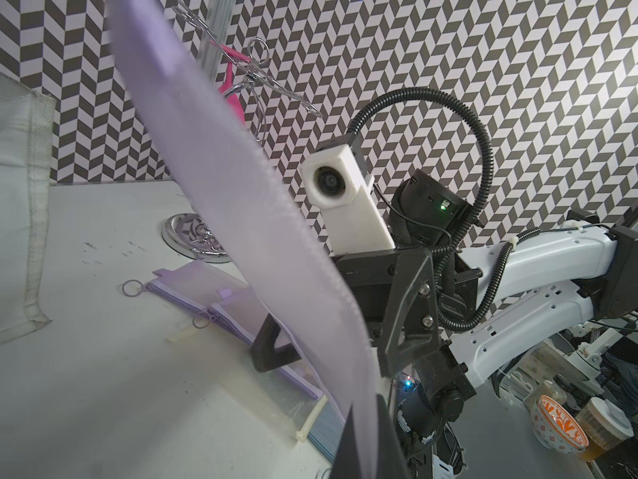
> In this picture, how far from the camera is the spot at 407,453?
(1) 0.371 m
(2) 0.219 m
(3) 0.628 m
(1)
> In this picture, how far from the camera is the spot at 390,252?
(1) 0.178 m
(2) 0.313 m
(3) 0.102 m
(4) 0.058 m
(1)
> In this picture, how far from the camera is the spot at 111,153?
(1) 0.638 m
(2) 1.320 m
(1)
